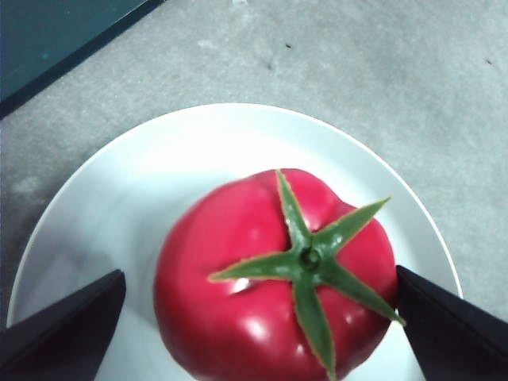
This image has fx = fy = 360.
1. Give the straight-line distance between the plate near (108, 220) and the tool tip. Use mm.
78 millimetres.
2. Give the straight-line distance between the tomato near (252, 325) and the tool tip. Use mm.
38 millimetres.
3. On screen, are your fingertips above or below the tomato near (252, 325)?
Above.
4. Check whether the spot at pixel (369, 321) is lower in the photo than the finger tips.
Yes.
